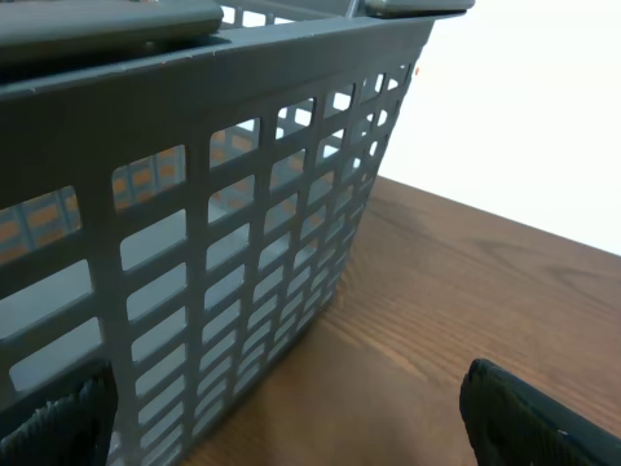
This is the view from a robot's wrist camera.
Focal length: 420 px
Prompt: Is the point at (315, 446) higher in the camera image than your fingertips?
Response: no

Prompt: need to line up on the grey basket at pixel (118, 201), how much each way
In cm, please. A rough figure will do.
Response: 4cm left / 3cm up

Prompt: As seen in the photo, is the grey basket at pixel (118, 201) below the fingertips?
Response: no

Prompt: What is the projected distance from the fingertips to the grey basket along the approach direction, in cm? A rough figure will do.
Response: 4cm

